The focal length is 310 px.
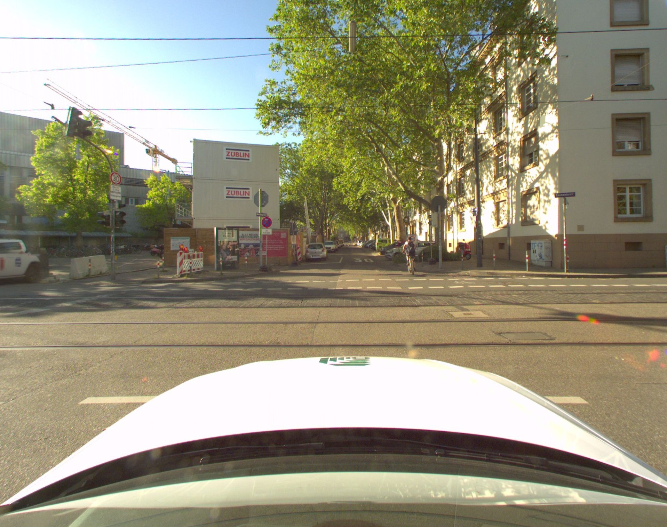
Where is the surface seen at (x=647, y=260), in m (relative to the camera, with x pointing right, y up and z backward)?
(15.17, 0.15, -14.67)

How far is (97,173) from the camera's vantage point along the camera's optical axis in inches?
1352

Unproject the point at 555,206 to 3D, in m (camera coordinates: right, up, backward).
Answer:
(11.12, 2.80, -15.09)

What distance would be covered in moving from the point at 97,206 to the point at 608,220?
44.4m

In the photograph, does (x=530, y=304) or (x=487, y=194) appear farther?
(x=487, y=194)

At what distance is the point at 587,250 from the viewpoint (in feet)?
48.5

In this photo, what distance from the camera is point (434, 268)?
1695 cm

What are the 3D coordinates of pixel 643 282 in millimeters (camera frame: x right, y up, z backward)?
(10932, -654, -10765)

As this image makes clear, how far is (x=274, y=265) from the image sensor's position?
21.4 m

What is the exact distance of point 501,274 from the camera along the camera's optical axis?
14151 mm

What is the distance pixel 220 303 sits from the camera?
854 cm

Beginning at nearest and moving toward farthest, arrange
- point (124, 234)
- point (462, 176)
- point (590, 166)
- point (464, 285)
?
point (464, 285), point (590, 166), point (462, 176), point (124, 234)

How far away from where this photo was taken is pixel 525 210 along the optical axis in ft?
58.6

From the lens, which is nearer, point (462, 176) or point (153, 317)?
point (153, 317)

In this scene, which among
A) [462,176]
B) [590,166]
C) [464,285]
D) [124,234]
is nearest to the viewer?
[464,285]

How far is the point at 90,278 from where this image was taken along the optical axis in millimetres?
15818

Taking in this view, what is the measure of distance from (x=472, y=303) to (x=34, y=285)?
59.1 feet

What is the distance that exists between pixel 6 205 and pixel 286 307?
1029 inches

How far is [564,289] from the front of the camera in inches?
380

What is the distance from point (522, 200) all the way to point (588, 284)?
356 inches

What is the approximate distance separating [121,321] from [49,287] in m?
9.98

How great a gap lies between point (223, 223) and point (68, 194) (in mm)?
23158

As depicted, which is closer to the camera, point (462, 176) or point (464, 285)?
point (464, 285)
